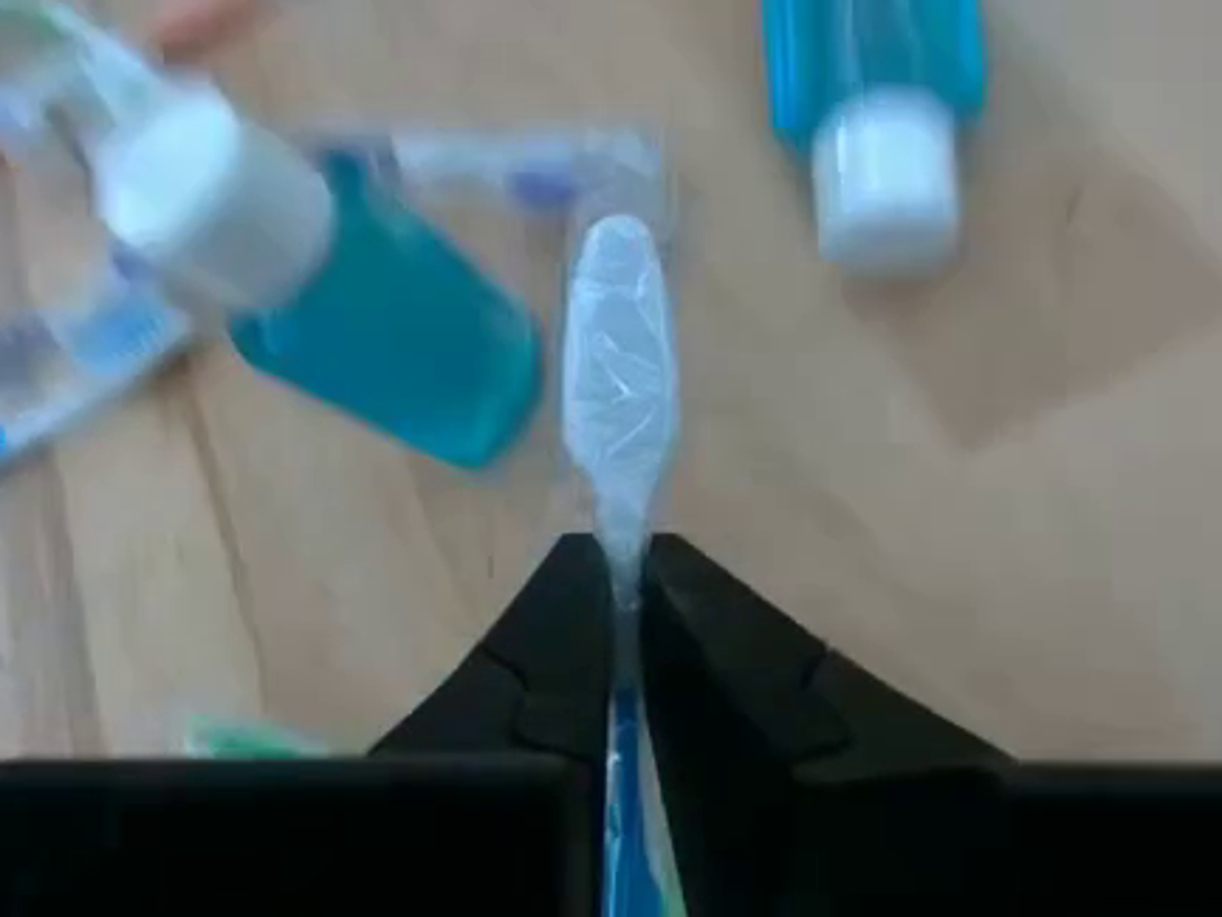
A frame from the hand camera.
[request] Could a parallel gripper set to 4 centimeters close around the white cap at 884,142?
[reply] yes
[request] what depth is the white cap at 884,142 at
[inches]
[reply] about 5.8 inches
